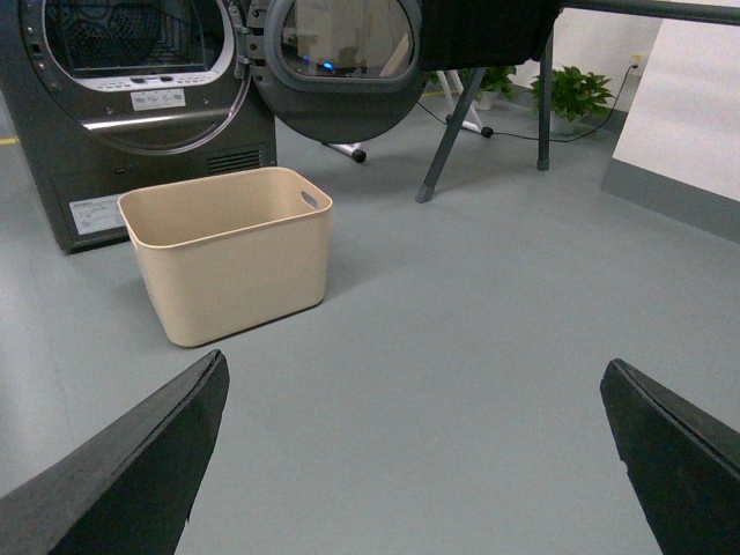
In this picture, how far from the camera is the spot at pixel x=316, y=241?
91.2 cm

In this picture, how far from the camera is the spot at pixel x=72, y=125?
100.6 cm

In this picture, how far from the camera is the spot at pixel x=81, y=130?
101.8 cm

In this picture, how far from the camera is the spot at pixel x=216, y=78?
111.8 cm

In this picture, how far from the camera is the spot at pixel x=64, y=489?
6.1 cm

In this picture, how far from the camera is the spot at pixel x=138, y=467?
6.8 cm

